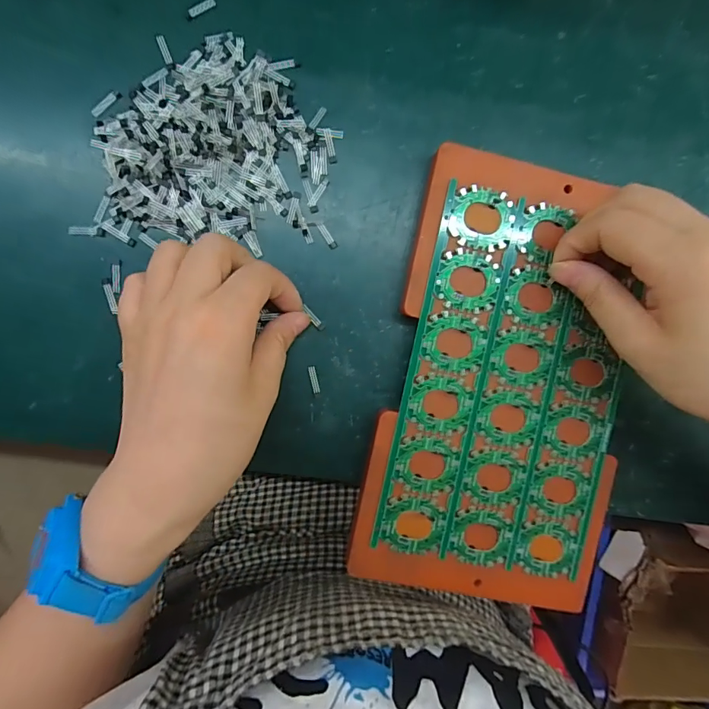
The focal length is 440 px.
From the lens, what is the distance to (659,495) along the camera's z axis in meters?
0.269

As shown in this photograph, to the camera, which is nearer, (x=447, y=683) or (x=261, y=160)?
(x=447, y=683)

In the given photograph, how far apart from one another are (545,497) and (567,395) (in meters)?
0.059

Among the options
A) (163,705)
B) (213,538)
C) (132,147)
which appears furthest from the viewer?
(213,538)

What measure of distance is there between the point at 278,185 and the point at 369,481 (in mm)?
169

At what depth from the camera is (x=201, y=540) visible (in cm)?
33.3

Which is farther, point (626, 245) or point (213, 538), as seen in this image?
point (213, 538)

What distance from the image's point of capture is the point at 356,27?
238 mm

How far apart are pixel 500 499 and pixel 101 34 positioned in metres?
0.327

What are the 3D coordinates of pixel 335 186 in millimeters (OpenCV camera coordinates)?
(-10, -93, 242)

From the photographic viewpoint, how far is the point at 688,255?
17.9 cm

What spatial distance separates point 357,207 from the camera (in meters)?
0.244

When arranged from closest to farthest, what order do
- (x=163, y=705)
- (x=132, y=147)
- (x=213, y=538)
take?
(x=163, y=705) → (x=132, y=147) → (x=213, y=538)

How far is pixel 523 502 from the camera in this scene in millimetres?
246

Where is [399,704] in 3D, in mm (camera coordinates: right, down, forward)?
(18, 145, 181)

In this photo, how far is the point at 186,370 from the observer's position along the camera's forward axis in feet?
0.582

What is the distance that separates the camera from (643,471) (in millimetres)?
269

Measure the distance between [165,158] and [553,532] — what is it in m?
0.295

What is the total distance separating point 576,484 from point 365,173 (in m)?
0.212

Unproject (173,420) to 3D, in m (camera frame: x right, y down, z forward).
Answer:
(-0.074, 0.027, 0.178)

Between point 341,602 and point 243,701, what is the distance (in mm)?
59

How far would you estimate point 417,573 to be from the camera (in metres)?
0.241

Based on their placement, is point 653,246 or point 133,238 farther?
point 133,238
